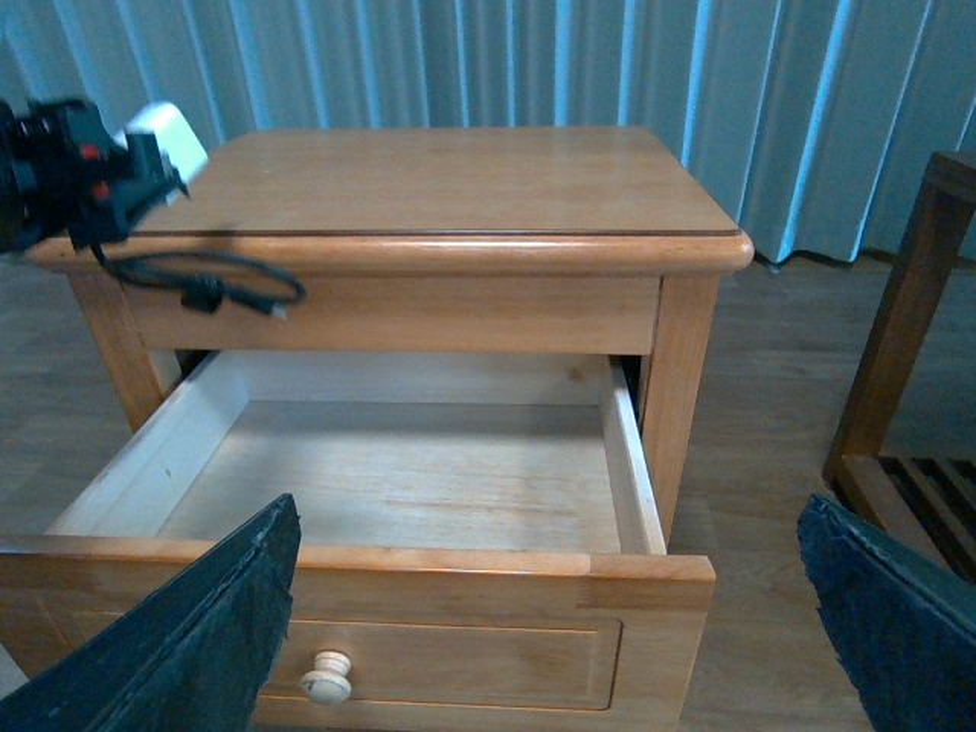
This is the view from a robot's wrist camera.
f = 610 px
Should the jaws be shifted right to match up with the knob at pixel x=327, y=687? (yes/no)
No
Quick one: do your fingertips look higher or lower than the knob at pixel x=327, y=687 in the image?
Higher
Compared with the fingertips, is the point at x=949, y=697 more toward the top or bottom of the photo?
Bottom
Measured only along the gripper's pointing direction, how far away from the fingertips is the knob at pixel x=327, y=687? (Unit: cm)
10.2 cm
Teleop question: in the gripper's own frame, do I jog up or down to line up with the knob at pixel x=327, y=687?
Down
